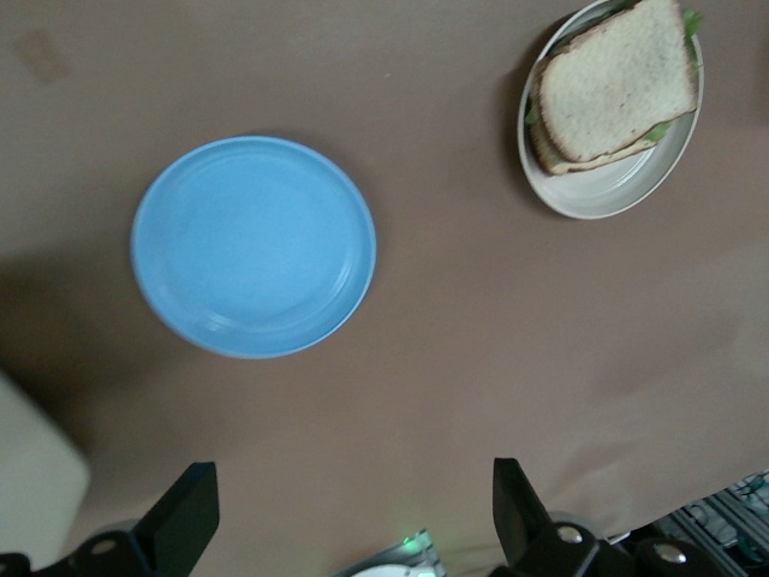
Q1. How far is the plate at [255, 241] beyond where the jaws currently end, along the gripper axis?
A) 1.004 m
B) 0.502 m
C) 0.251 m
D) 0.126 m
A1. C

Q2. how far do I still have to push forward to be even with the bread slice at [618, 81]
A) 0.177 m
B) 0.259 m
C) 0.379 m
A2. B

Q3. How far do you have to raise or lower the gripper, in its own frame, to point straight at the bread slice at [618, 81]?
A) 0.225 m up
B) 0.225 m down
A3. A

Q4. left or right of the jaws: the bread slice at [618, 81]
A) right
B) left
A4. A

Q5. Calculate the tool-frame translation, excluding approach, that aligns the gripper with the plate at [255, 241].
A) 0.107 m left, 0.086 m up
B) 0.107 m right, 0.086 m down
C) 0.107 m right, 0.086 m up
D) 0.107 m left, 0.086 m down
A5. A

